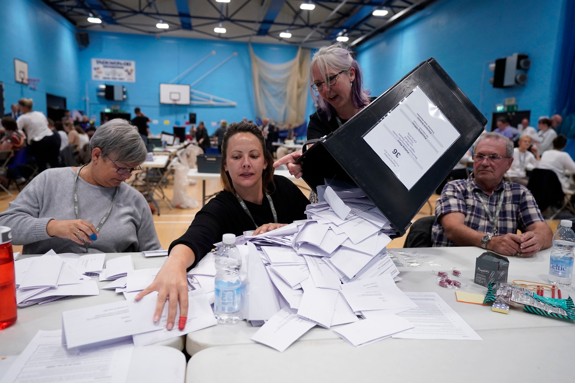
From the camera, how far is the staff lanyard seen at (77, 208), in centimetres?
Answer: 170.2 centimetres
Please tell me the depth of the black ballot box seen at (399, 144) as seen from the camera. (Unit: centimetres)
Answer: 135.2 centimetres
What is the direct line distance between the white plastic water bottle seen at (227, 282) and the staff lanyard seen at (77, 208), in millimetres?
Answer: 887 millimetres
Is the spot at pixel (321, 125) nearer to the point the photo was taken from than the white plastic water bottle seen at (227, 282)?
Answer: no
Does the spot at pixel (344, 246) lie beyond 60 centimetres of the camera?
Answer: yes
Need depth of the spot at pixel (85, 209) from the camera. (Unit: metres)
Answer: 1.725 metres
